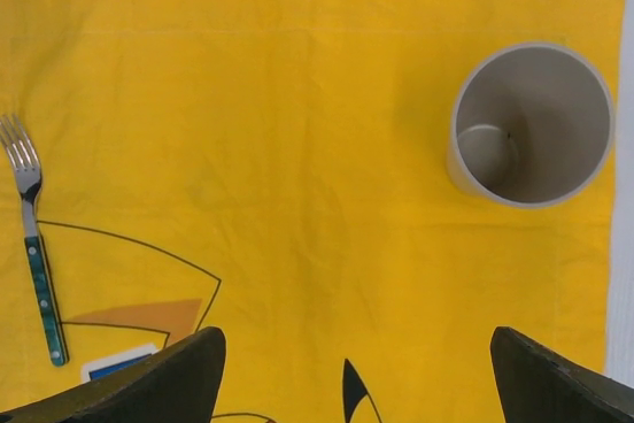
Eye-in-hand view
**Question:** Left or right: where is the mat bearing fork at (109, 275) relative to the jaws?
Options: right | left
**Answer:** left

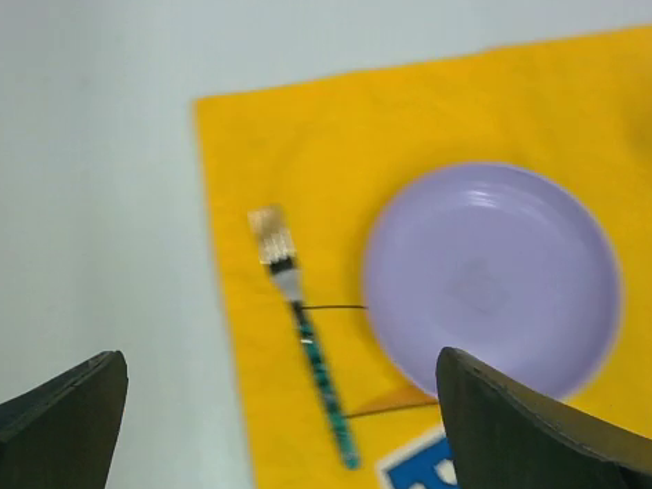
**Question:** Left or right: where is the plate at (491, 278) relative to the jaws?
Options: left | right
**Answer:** right

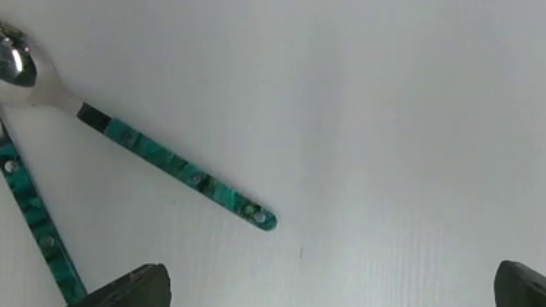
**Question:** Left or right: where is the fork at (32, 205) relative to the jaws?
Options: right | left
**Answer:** left

